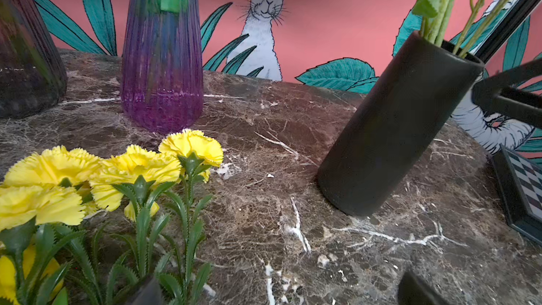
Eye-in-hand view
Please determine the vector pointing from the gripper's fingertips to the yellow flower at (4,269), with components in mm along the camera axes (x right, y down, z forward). [-181, 26, 66]
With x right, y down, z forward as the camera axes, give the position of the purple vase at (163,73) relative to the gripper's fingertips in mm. [-133, -132, 191]
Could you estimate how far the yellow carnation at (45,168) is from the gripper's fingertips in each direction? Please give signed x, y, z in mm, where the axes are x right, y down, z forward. [-189, -34, 103]
